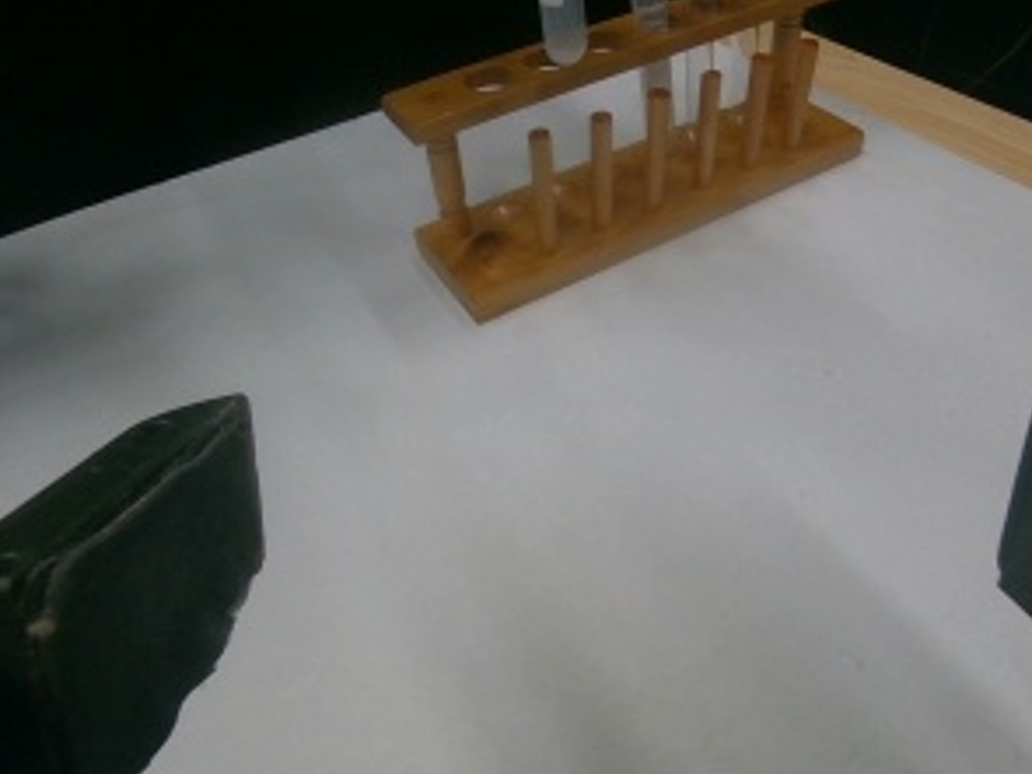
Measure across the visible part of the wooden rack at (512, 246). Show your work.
Physical size ≈ 19.6 cm
Opposite edges: (439, 205), (811, 81)
Size in pixels = √((811 − 439)² + (205 − 81)²) = 392 px
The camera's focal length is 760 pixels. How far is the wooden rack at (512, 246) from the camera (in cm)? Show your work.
Depth = focal length × physical size ÷ size in pixels = 760 × 19.6 ÷ 392 = 38.0 cm
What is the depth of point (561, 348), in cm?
33.1
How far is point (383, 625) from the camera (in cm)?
24.9
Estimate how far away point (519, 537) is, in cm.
26.8
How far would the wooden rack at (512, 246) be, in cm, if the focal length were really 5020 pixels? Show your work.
Depth = focal length × physical size ÷ size in pixels = 5020 × 19.6 ÷ 392 = 251.0 cm
